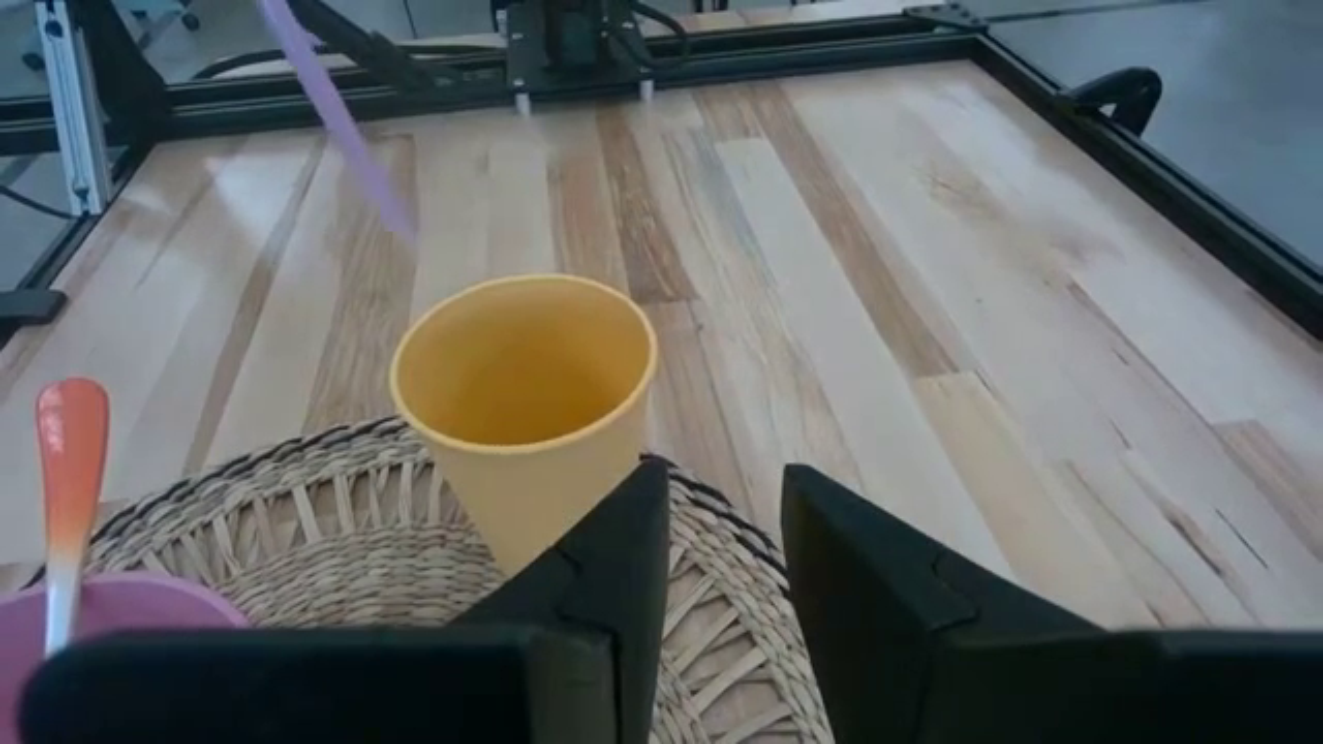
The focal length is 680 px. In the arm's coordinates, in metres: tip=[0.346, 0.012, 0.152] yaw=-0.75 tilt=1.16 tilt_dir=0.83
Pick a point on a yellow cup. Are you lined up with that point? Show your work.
Yellow cup: pixel (526, 360)
Where the gripper would land, going straight down: below the picture
Error right in the picture ≈ -0.063 m
Error up in the picture ≈ 0.110 m
Picture right, in the arm's axes = (cos(yaw), sin(yaw)) = (cos(-0.75), sin(-0.75)) = (0.732, -0.682)
Picture up, in the arm's axes = (-sin(yaw), cos(yaw)) = (0.682, 0.732)
Move = error right × picture right + error up × picture up = -0.063 × (0.732, -0.682) + 0.110 × (0.682, 0.732) = (0.029, 0.123) m
New position = tip + move = (0.346, 0.012) + (0.029, 0.123) = (0.375, 0.135) m
Length of the move = √(0.029² + 0.123²) = 0.126 m
Lined up (within 0.02 m)? 0.126 ≥ 0.02, so no
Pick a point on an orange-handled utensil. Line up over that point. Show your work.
Orange-handled utensil: pixel (71, 401)
Where the gripper would land, going straight down: below the picture
Error right in the picture ≈ -0.191 m
Error up in the picture ≈ 0.073 m
Picture right, in the arm's axes = (cos(yaw), sin(yaw)) = (cos(-0.75), sin(-0.75)) = (0.732, -0.682)
Picture up, in the arm's axes = (-sin(yaw), cos(yaw)) = (0.682, 0.732)
Move = error right × picture right + error up × picture up = -0.191 × (0.732, -0.682) + 0.073 × (0.682, 0.732) = (-0.090, 0.184) m
New position = tip + move = (0.346, 0.012) + (-0.090, 0.184) = (0.256, 0.196) m
Length of the move = √((-0.090)² + 0.184²) = 0.205 m
Lined up to begin with (within 0.02 m)? 0.205 ≥ 0.02, so no
